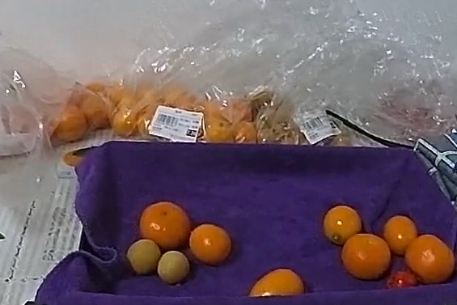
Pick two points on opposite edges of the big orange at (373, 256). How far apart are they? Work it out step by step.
Physical size ≈ 4.1 cm
Edges: (341, 256), (391, 256)
Apparent size = 391 − 341 = 50 px
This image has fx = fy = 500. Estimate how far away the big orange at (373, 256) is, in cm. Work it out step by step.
Distance = focal length × physical size ÷ apparent size = 500 × 4.1 ÷ 50 = 41.0 cm
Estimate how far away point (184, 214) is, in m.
0.41
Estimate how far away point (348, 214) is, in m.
0.43
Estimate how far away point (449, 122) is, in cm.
59.0
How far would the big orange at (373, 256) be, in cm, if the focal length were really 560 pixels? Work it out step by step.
Distance = focal length × physical size ÷ apparent size = 560 × 4.1 ÷ 50 = 45.9 cm
